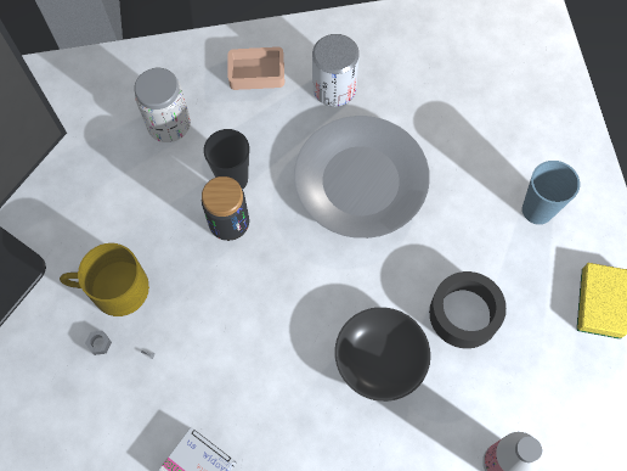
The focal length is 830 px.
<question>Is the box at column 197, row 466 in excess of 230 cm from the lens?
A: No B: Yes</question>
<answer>A: No</answer>
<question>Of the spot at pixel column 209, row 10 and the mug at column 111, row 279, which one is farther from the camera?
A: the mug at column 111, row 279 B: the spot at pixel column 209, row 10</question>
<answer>B: the spot at pixel column 209, row 10</answer>
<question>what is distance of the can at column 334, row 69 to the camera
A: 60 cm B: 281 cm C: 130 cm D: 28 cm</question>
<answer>C: 130 cm</answer>
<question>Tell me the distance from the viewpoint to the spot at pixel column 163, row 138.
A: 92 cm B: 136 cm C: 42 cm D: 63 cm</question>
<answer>B: 136 cm</answer>
